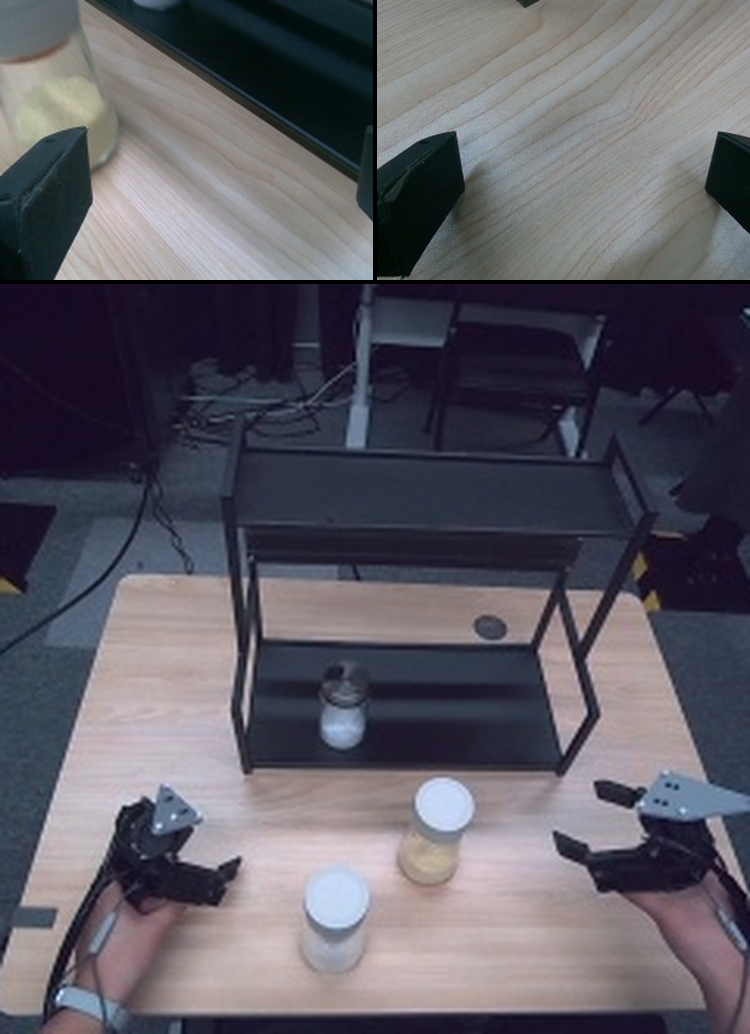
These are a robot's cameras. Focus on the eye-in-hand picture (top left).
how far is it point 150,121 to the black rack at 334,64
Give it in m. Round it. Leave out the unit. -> 0.16
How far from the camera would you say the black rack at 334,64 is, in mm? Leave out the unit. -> 297
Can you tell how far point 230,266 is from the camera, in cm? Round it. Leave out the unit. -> 22
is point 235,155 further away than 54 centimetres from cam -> No.
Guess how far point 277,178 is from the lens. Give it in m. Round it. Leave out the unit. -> 0.26
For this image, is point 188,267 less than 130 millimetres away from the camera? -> No.
